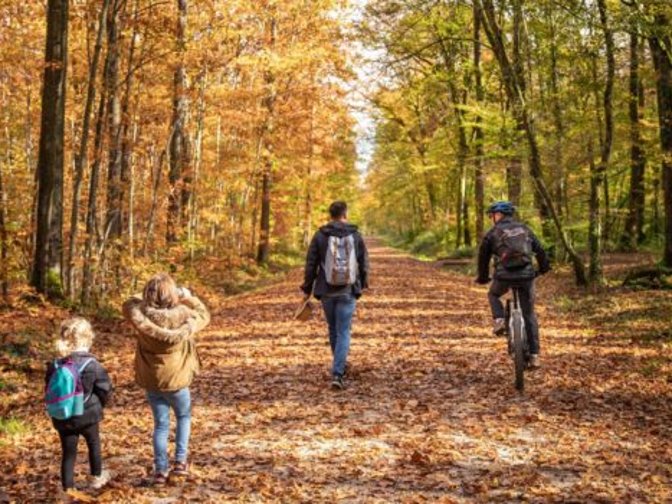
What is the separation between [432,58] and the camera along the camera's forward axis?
98.3ft

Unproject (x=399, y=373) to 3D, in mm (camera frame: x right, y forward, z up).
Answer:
(858, 8682, -1646)

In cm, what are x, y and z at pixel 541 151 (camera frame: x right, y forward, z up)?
(579, 1798, 282)

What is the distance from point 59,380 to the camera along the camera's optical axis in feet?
14.1

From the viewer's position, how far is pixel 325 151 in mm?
30841

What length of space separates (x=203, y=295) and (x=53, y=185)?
255 inches

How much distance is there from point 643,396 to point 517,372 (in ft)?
4.71

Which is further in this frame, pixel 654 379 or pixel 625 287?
pixel 625 287

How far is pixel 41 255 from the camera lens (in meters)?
11.7

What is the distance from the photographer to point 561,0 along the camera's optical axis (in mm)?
15876

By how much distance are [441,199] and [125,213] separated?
30.6 m

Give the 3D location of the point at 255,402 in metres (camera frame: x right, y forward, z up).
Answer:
(-0.93, 7.40, -1.73)

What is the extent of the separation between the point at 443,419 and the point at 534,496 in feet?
6.63

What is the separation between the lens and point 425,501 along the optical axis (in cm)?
449

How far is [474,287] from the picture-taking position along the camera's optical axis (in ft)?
66.9

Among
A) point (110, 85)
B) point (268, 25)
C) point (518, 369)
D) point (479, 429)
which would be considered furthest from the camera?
point (268, 25)

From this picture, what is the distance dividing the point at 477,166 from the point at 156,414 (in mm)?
19797

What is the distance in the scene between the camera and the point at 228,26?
17.3 metres

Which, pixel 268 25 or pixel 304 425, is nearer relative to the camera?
pixel 304 425

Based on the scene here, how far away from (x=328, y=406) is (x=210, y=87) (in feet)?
48.2

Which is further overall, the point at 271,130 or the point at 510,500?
the point at 271,130

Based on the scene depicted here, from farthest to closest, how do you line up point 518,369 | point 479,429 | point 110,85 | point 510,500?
point 110,85
point 518,369
point 479,429
point 510,500

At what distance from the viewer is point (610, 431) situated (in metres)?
6.11
